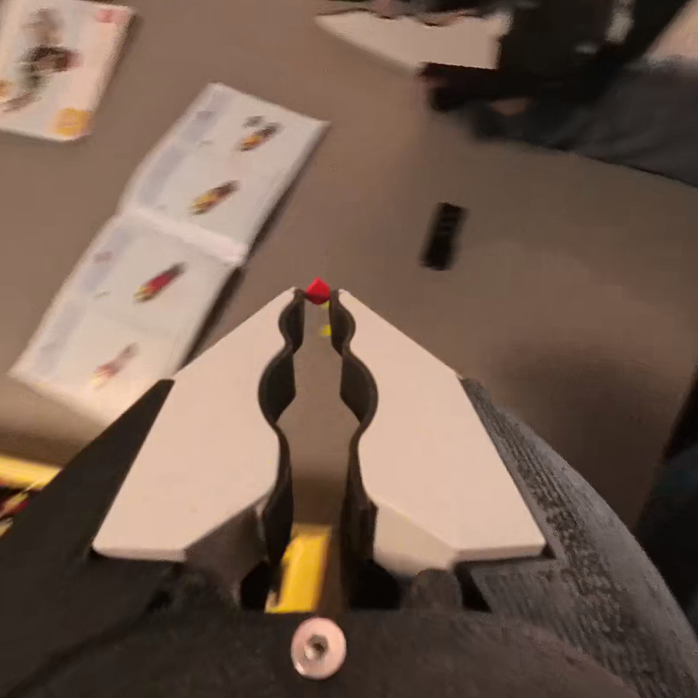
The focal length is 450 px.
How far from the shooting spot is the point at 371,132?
350mm

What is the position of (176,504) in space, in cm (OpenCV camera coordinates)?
(-2.7, 2.4, 6.9)

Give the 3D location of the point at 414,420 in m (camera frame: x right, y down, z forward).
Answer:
(0.012, 0.013, 0.087)

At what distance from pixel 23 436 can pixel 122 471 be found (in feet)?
0.910

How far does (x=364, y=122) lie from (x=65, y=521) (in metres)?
0.356

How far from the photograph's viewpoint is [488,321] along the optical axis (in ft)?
1.020

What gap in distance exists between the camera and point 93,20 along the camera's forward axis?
0.365m

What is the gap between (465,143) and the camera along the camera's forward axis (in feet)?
1.141

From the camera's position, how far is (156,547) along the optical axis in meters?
0.063

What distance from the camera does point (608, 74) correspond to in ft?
0.948

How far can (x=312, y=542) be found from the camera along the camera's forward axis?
0.751 ft

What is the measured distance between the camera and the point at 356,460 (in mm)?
79

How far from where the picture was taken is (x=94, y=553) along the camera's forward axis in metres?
0.062

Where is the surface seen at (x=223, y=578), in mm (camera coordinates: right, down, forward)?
(-19, 34, 67)
